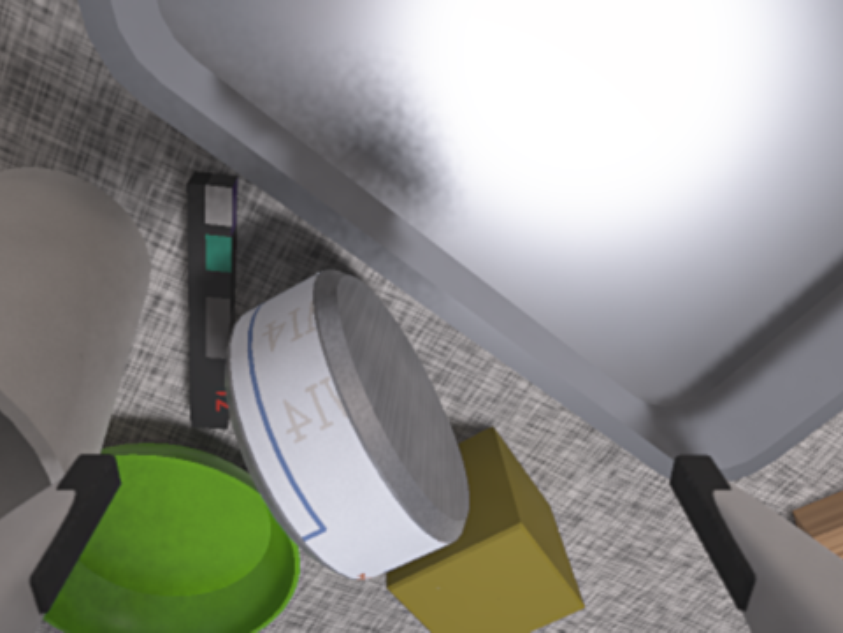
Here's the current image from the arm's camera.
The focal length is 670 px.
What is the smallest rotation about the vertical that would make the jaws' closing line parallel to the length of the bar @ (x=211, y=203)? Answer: 82 degrees.
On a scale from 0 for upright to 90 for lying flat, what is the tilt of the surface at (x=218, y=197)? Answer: 89 degrees.
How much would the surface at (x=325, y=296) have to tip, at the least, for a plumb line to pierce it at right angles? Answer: 87 degrees.
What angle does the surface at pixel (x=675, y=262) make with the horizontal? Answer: 0 degrees.
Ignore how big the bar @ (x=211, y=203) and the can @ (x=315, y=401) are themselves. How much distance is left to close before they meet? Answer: 1 cm.
